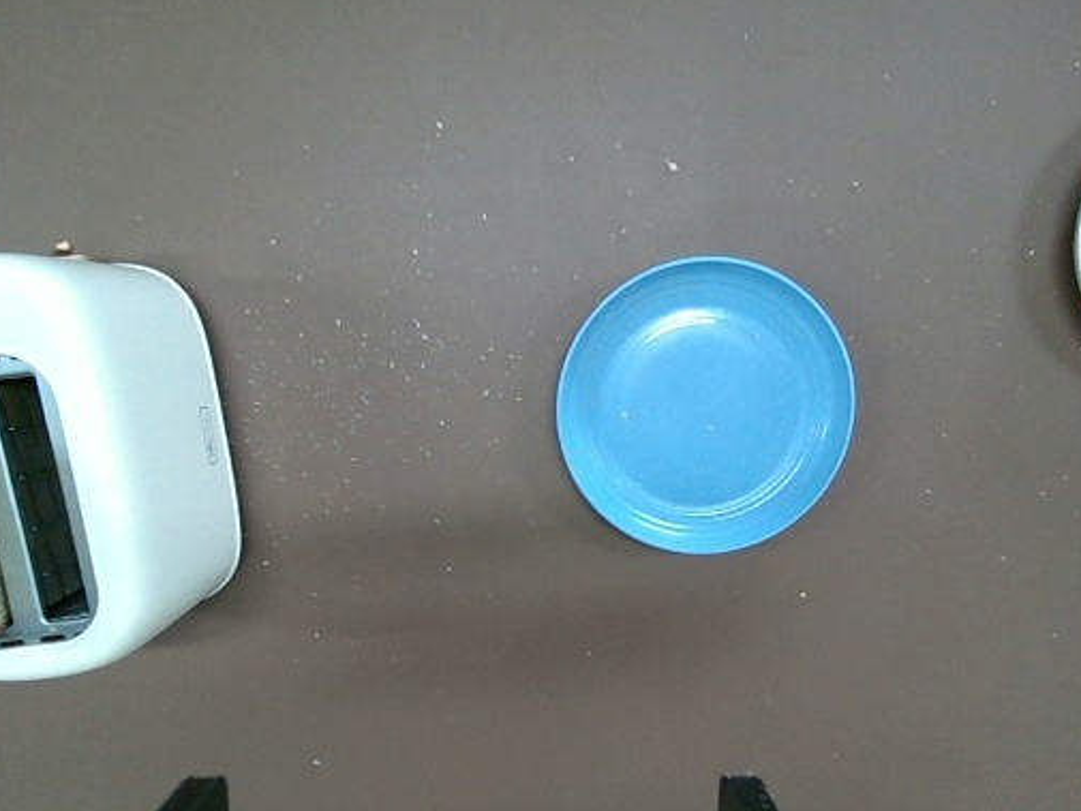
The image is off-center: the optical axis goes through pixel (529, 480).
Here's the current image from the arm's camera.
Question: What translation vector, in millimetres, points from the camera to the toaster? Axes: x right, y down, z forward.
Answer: (-226, -58, 409)

